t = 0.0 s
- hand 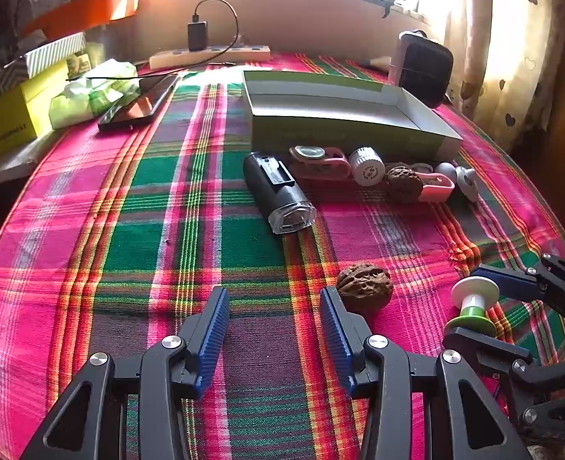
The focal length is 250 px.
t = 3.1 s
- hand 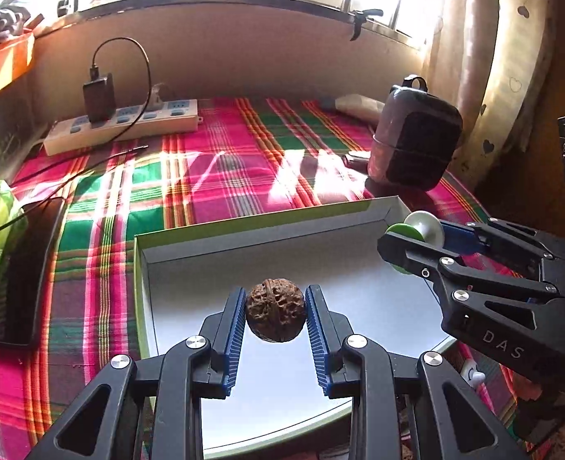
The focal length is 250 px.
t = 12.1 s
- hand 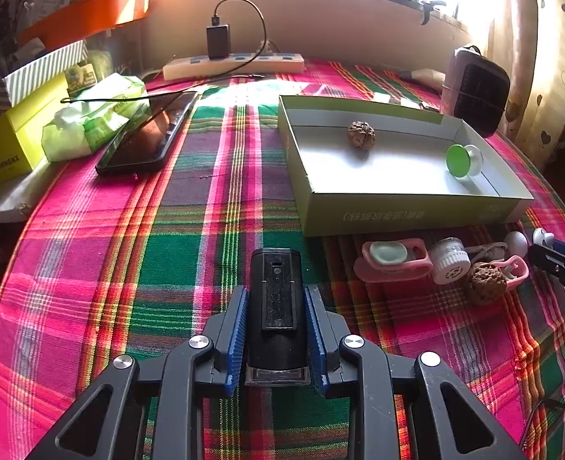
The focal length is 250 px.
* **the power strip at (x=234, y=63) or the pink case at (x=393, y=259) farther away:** The power strip.
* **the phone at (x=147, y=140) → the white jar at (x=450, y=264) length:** 0.263m.
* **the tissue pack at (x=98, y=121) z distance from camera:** 0.197m.
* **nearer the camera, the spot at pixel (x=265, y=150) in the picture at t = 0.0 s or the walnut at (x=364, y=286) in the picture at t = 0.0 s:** The walnut at (x=364, y=286) in the picture at t = 0.0 s.
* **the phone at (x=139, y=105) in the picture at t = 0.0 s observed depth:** 0.249m.
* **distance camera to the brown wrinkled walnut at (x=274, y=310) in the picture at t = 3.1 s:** 0.104m.
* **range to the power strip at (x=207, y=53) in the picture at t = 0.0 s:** 0.402m.
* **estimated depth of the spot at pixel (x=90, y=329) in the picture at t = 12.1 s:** 0.106m.
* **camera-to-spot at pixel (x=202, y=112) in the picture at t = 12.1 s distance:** 0.262m.
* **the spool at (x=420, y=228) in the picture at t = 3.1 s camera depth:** 0.146m.
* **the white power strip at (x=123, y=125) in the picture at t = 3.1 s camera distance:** 0.278m.
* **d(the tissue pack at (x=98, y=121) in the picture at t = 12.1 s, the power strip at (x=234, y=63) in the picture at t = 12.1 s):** 0.262m.
